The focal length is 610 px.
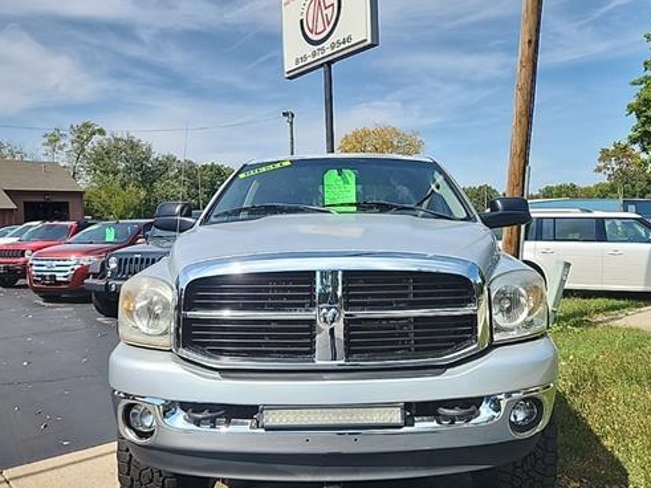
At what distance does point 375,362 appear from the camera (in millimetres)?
2393

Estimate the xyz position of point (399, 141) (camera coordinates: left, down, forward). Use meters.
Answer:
(-6.36, -8.77, 52.15)

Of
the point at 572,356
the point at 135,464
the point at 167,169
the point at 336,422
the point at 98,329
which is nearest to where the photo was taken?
the point at 336,422

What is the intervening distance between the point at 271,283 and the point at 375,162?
195 centimetres

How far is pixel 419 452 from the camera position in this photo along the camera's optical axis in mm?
2286

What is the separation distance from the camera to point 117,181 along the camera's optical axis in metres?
74.4

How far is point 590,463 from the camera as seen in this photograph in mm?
3523

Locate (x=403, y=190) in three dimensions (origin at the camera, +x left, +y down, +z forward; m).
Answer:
(-0.50, -0.34, 3.85)

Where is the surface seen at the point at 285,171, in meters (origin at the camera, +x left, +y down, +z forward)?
(0.26, -0.49, 4.15)

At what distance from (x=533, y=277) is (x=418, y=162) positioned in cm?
180

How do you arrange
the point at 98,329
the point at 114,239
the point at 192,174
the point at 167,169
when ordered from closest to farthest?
the point at 98,329 < the point at 114,239 < the point at 192,174 < the point at 167,169

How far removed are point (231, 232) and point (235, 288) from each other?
678 millimetres

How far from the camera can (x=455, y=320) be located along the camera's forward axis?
244 centimetres

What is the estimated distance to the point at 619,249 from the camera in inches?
406

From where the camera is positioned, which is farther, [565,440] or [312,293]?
[565,440]

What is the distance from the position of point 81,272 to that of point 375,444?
1080 cm

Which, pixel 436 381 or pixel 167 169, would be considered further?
pixel 167 169

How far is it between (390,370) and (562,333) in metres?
5.76

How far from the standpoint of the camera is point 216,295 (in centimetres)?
248

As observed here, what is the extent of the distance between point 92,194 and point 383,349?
61.9 metres

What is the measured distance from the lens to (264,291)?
2455 mm

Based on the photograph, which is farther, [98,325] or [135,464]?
[98,325]

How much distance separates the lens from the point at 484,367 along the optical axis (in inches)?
92.3
